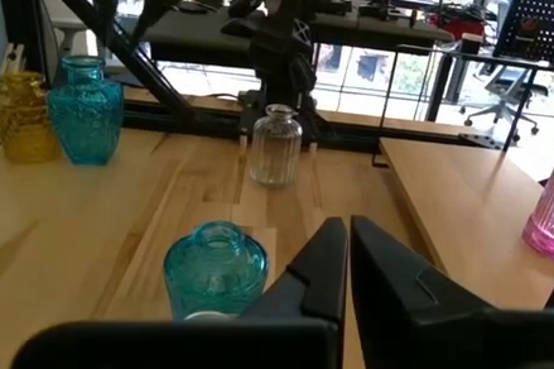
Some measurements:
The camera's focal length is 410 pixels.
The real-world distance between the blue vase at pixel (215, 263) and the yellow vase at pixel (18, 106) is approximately 36.9 cm.
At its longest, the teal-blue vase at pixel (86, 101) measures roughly 13.1 cm.
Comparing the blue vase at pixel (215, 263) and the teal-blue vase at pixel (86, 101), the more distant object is the teal-blue vase.
